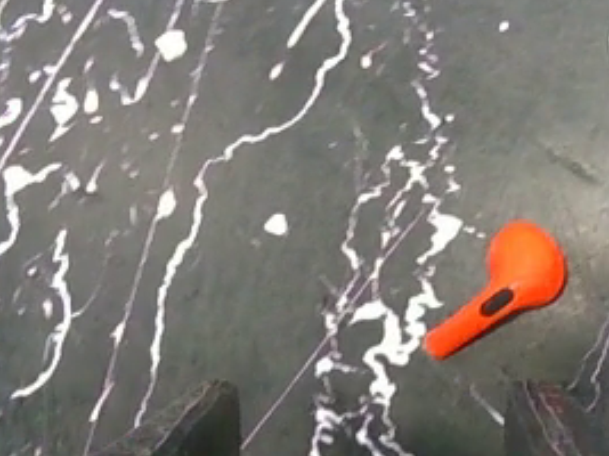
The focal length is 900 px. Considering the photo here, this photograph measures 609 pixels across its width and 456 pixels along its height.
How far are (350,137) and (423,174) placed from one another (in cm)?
1.8

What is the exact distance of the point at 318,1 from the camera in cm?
20.0

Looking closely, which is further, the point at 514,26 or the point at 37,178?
the point at 37,178

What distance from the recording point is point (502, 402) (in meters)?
0.176

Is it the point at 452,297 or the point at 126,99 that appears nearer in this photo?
the point at 452,297

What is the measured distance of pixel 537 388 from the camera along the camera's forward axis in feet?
0.431

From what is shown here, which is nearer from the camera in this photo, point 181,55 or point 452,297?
point 452,297

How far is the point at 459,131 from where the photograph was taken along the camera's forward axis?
0.609 ft

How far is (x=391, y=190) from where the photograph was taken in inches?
7.45

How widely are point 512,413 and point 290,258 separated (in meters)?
0.076

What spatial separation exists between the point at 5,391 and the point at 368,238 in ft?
0.308

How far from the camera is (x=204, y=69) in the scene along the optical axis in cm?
20.7

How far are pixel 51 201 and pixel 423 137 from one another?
89 mm

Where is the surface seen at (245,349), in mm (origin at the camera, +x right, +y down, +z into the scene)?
(-12, 27, 197)

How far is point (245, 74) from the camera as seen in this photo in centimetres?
20.4

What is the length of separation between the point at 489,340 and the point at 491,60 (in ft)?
0.190

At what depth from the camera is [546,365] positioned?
0.174m

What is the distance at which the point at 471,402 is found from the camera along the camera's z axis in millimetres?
178

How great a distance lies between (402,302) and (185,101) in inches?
2.65

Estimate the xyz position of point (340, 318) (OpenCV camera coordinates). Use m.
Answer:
(0.008, 0.019, 0.190)

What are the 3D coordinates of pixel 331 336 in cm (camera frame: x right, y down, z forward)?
(0.6, 2.3, 19.0)
